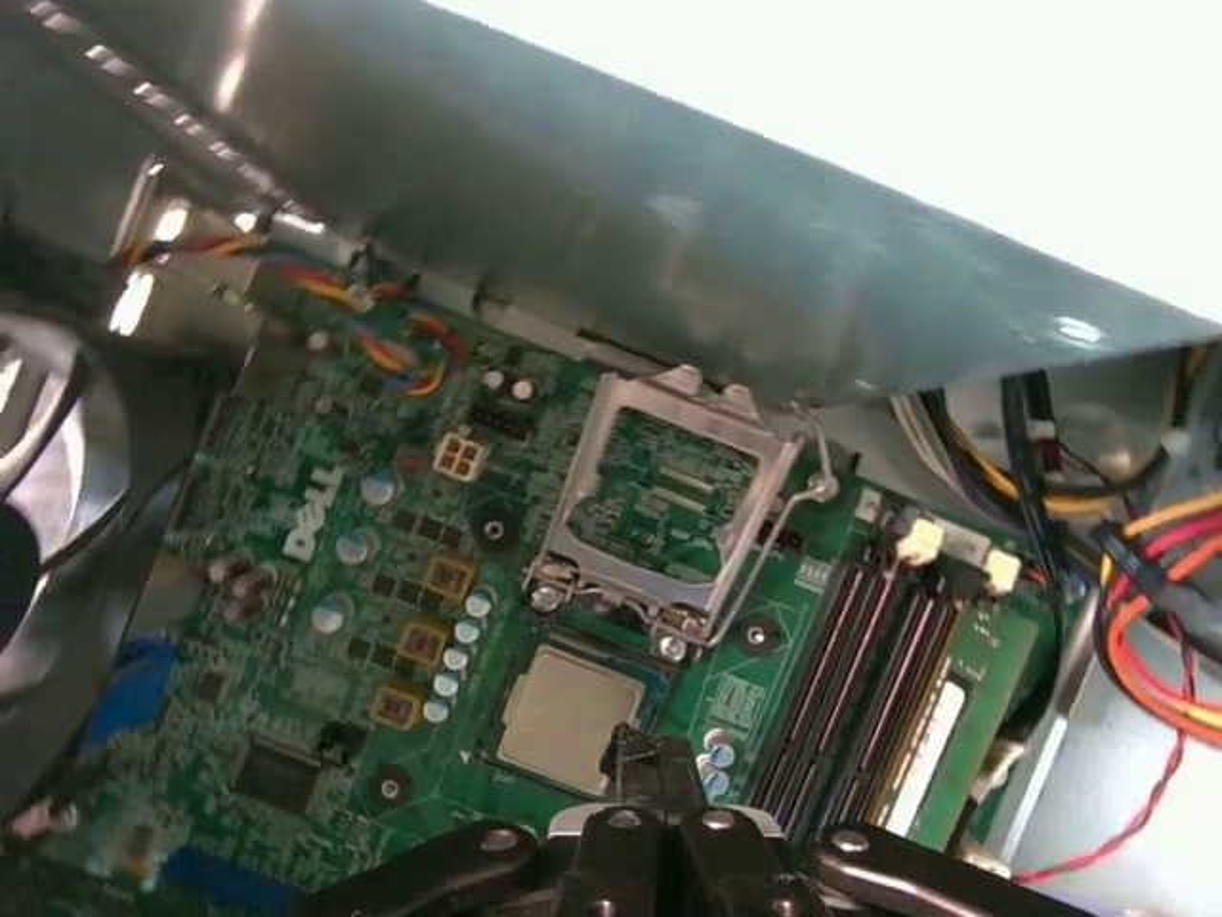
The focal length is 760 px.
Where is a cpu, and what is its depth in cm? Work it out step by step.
Position in the image: (568, 711)
Edges: (544, 776), (591, 661)
Span in pixels = √((591 − 544)² + (776 − 661)²) = 124 px
True span ≈ 3.3 cm
Depth = focal length × true span ÷ span in pixels = 760 × 3.3 ÷ 124 = 20.2 cm
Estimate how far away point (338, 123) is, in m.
0.104
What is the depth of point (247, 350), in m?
0.170
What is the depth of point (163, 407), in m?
0.139
